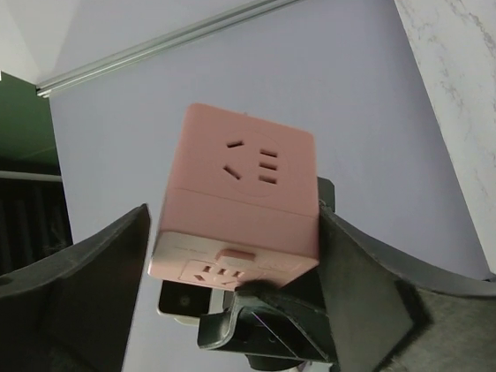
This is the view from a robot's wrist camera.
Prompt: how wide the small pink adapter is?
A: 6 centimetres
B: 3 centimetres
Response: A

